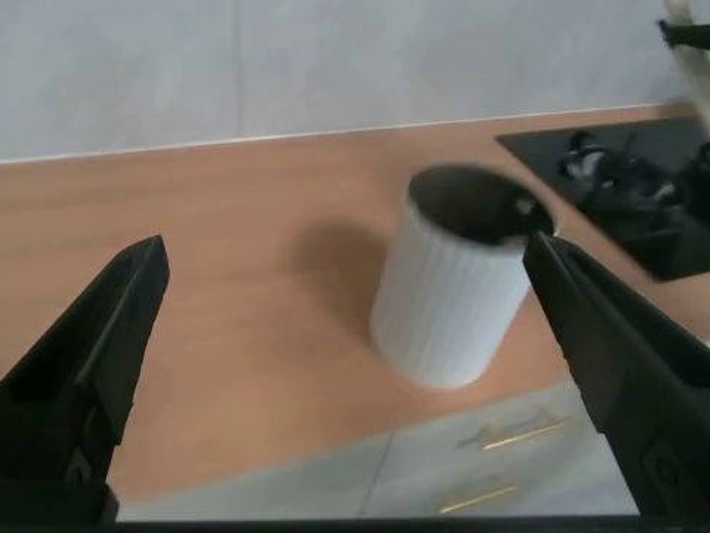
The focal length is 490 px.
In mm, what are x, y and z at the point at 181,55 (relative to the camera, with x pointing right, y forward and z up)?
(-272, 726, 329)

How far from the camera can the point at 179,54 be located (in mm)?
724

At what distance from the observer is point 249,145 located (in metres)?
0.85

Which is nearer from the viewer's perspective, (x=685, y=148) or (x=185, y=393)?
(x=185, y=393)

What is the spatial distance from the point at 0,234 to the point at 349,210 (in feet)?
1.62

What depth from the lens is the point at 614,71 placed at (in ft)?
3.80

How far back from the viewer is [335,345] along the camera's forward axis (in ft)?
1.86

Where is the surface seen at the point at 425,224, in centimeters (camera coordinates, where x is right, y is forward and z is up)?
(6.1, 43.6, 3.7)

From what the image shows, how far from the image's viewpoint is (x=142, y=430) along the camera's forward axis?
1.491 feet

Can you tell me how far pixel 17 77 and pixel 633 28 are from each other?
3.941 ft

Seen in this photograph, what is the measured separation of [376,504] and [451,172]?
1.759ft

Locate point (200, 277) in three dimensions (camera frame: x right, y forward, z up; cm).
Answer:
(-20.2, 60.7, -1.4)

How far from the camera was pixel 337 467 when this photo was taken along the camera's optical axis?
22.28 inches

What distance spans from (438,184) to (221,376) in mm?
308

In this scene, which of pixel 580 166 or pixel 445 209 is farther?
pixel 580 166

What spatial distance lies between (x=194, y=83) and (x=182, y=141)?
10.8cm

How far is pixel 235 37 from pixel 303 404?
0.58 metres

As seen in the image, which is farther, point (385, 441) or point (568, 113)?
point (568, 113)

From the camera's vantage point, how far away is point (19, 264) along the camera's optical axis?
22.51 inches

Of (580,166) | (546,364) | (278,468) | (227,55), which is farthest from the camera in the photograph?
(580,166)

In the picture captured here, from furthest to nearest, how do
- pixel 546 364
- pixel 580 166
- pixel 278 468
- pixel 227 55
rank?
pixel 580 166, pixel 227 55, pixel 546 364, pixel 278 468

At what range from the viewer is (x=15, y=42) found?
2.033 feet

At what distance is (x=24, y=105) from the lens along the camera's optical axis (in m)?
0.68
